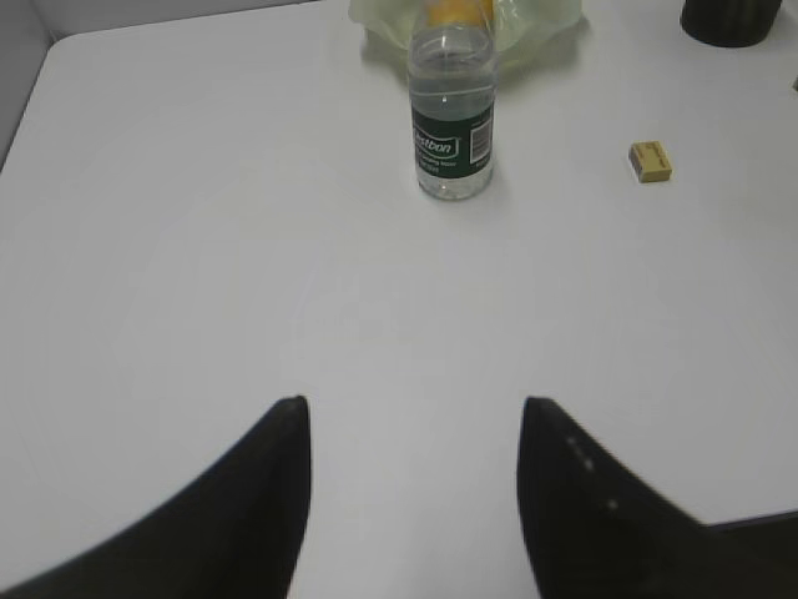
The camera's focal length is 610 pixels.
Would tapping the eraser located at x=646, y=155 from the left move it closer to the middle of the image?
no

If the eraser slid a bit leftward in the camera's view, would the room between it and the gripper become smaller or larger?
smaller

